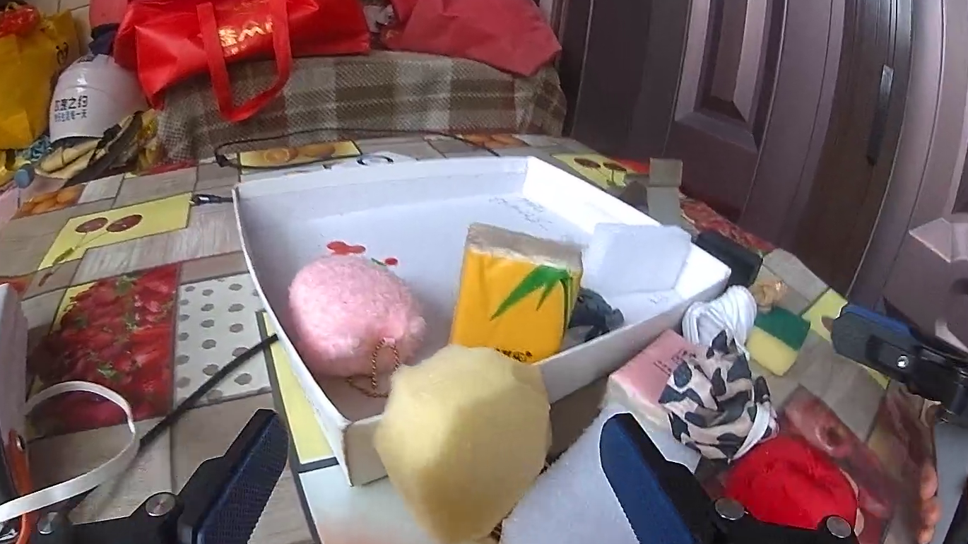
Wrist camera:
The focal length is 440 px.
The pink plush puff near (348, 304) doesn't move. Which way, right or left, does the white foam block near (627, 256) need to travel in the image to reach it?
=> left
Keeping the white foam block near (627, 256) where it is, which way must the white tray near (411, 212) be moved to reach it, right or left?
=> right
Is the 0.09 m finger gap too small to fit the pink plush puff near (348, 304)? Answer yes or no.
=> no
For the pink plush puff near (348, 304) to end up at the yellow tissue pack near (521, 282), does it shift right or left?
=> right
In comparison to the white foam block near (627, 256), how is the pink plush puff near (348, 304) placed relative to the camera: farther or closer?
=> closer
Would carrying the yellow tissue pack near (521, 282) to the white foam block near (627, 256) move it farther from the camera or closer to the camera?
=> farther
